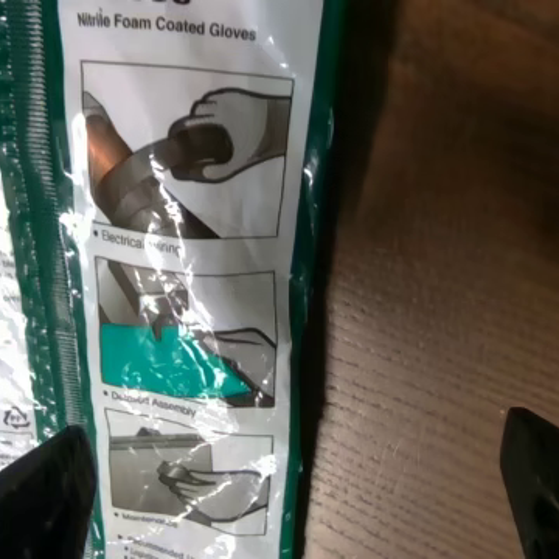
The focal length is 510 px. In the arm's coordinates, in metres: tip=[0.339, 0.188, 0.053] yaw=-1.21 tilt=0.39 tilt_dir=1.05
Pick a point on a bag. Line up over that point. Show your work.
Bag: at (93, 137)
Going straight down, the gripper lands at: (337, 363)
Error right in the picture ≈ -0.053 m
Error up in the picture ≈ 0.064 m
Picture right, in the arm's axes = (cos(yaw), sin(yaw)) = (cos(-1.21), sin(-1.21)) = (0.353, -0.936)
Picture up, in the arm's axes = (-sin(yaw), cos(yaw)) = (0.936, 0.353)
Move = error right · picture right + error up · picture up = -0.053 · (0.353, -0.936) + 0.064 · (0.936, 0.353) = (0.041, 0.072) m
New position = tip + move = (0.339, 0.188) + (0.041, 0.072) = (0.380, 0.260) m
Length of the move = √(0.041² + 0.072²) = 0.083 m
Lined up already (within 0.02 m)? 0.083 ≥ 0.02, so no
